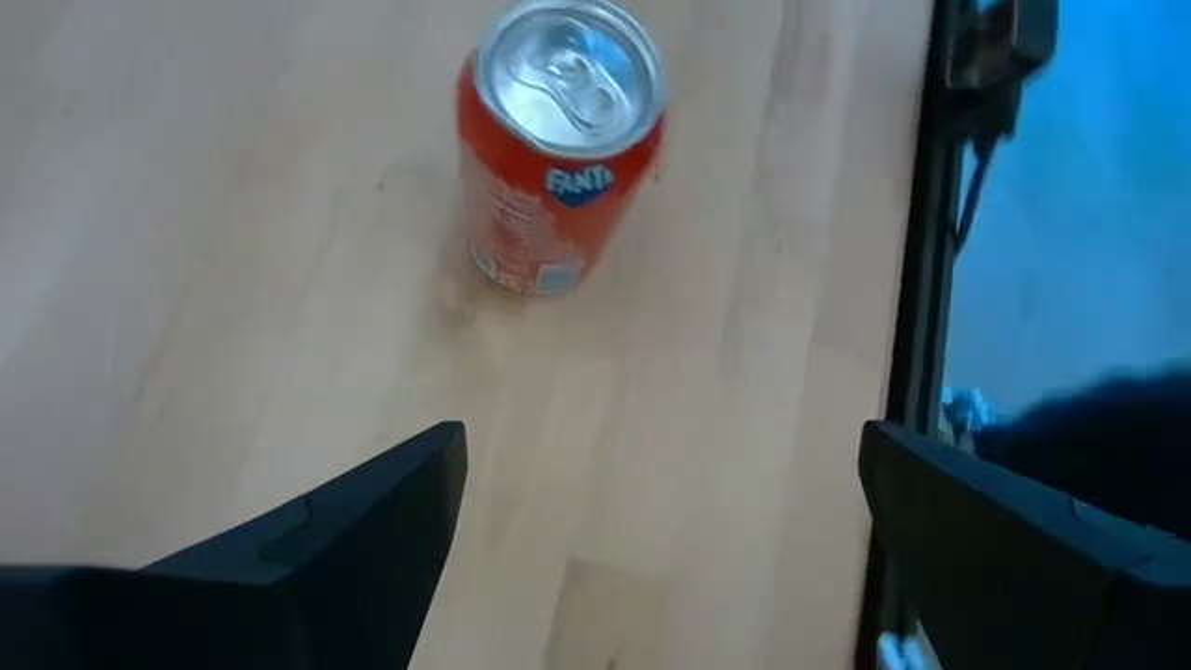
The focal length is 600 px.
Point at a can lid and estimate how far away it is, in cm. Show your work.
Pixel: (568, 64)
Edges: (475, 79), (663, 79)
Span in the image = 663 - 475 = 188 px
True span ≈ 5.4 cm
Depth = focal length * true span / span in the image = 600 * 5.4 / 188 = 17.2 cm
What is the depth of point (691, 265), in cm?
30.2
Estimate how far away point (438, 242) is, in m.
0.279
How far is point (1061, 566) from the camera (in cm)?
6.3
